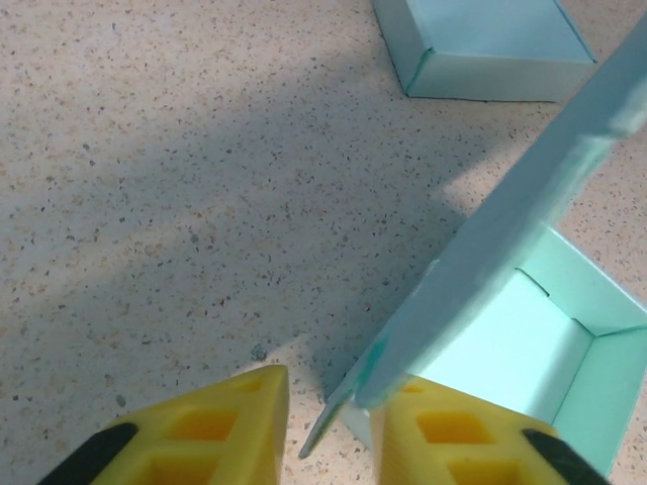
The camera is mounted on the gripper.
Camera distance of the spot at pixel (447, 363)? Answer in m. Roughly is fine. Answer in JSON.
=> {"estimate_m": 0.21}
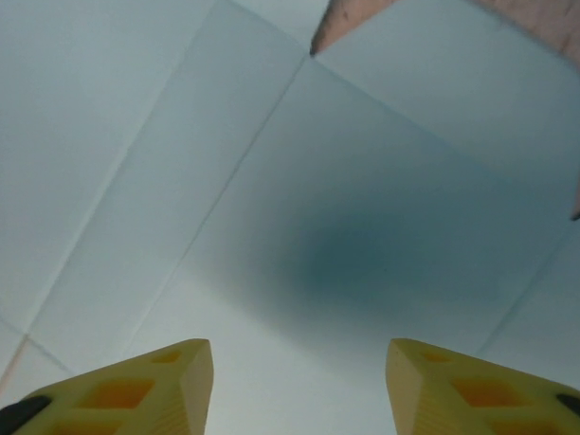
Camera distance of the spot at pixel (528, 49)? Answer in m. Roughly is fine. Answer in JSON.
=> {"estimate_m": 0.12}
